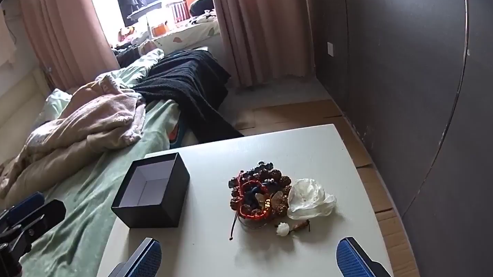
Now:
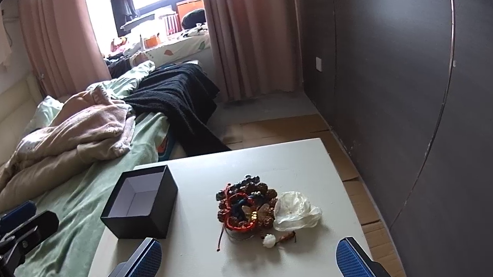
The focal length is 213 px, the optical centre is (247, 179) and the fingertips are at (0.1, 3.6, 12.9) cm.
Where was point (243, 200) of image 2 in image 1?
[256, 187]
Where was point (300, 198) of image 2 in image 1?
[314, 186]
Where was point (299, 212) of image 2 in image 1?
[313, 200]
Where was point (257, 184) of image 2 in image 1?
[271, 170]
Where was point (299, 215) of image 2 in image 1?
[313, 203]
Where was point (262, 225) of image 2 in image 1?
[276, 213]
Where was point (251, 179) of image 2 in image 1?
[264, 166]
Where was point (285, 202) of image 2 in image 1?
[299, 190]
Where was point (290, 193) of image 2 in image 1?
[304, 180]
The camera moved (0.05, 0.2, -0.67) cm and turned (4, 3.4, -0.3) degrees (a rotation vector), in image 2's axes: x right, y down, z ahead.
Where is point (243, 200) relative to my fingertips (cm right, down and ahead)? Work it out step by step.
Match in image 1: (256, 187)
Lens distortion: small
Without the rotation = (256, 187) rotated by (-4, -3.4, 0.3) degrees = (243, 202)
Shift in y = 202 - 200 = 2 px, too small to triangulate
Depth ≈ 30.2 cm
Right of the camera = (x - centre x) · depth / focal length = (243 - 247) · 30.2 / 213 = -0.6 cm
Down from the camera = (y - centre y) · depth / focal length = (200 - 179) · 30.2 / 213 = 3.0 cm
Offset = (right, down, depth) - fingertips = (-0.6, 3.0, 30.2) - (0.1, 3.6, 12.9) = (-0.7, -0.6, 17.3) cm
Between the fingers? no
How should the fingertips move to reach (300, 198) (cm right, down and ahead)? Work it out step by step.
Match in image 1: (314, 186)
Lens distortion: small
Without the rotation = (314, 186) rotated by (-4, -3.4, 0.3) degrees = (301, 201)
Shift in y = 201 - 198 = 3 px, too small to triangulate
Depth ≈ 30.0 cm
Right of the camera ≈ 7.6 cm
Down from the camera ≈ 2.8 cm
Offset = (right, down, depth) - fingertips = (7.6, 2.8, 30.0) - (0.1, 3.6, 12.9) = (7.5, -0.8, 17.1) cm
Between the fingers? no
